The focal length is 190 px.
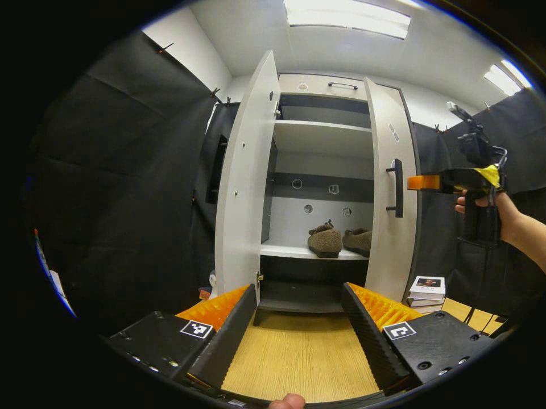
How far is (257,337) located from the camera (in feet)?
1.382

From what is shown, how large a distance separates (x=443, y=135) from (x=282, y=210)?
1351 millimetres

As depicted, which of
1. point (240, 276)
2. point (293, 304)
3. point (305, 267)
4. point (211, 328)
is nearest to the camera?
point (211, 328)

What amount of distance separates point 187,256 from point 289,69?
7.934ft

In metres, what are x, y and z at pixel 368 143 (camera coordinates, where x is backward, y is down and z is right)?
(-0.570, -0.263, 0.343)

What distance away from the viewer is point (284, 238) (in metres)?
0.762

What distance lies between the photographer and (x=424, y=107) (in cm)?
116.7

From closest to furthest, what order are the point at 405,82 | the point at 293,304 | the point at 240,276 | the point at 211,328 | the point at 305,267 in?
the point at 211,328, the point at 240,276, the point at 293,304, the point at 305,267, the point at 405,82

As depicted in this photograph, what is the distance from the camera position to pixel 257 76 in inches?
11.32

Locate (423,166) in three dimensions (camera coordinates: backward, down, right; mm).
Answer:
(-845, -287, 947)

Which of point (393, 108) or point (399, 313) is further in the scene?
point (393, 108)

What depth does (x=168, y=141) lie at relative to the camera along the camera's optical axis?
779 millimetres

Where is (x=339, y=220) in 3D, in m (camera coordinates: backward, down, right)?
(-0.735, 0.080, 0.281)

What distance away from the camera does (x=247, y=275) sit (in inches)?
14.56

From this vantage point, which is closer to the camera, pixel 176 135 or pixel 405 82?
pixel 176 135

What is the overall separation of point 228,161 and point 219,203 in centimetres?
7.3

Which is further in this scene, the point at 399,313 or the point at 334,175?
the point at 334,175

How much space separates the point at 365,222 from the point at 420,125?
99.1 centimetres

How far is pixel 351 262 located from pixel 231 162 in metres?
0.695

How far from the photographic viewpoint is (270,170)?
673mm

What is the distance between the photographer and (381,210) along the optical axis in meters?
0.298

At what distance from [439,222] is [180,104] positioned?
1.748 meters

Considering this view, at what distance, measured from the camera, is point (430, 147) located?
2.749 feet
